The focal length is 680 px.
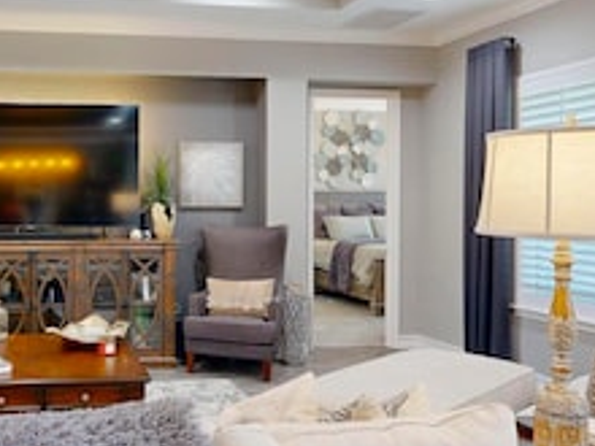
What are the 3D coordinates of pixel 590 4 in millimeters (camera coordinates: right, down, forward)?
(1613, -1303, 4599)

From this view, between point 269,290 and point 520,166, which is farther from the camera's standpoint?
point 269,290

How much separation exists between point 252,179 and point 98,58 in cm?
164

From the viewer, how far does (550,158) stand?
177 cm

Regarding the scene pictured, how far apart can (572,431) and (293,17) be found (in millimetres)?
3852

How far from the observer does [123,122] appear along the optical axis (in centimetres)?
497

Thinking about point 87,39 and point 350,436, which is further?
point 87,39

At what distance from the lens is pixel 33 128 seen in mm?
4702

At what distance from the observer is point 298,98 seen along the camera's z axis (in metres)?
5.42

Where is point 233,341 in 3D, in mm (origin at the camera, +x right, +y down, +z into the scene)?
(-469, 795, 4627)

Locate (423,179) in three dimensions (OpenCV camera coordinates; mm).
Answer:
(929, -370, 6099)

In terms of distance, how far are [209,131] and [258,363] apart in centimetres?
190

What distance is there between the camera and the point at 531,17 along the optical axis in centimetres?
501

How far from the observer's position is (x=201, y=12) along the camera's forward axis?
184 inches

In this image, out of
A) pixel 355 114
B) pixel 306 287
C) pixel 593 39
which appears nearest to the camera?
pixel 593 39

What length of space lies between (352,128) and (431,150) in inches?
151

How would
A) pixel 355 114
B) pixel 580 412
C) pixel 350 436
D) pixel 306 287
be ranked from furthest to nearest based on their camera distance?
pixel 355 114
pixel 306 287
pixel 580 412
pixel 350 436

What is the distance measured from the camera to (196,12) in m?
4.67

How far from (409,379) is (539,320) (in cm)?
251

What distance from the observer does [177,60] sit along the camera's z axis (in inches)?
197

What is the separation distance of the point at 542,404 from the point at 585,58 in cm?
337

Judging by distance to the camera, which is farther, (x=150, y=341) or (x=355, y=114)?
(x=355, y=114)

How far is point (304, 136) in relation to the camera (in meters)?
5.46
